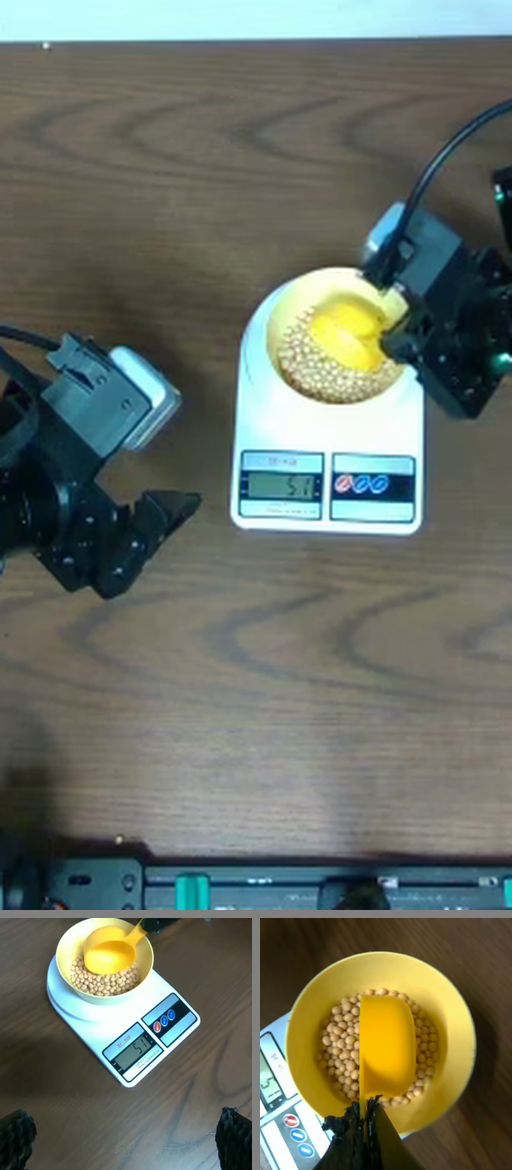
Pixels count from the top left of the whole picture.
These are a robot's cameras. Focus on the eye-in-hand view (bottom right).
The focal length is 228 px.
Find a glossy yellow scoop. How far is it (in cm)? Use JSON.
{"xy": [385, 1044], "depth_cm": 11.4}
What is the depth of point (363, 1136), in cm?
7.4
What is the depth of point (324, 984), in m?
0.164
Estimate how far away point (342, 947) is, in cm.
25.6
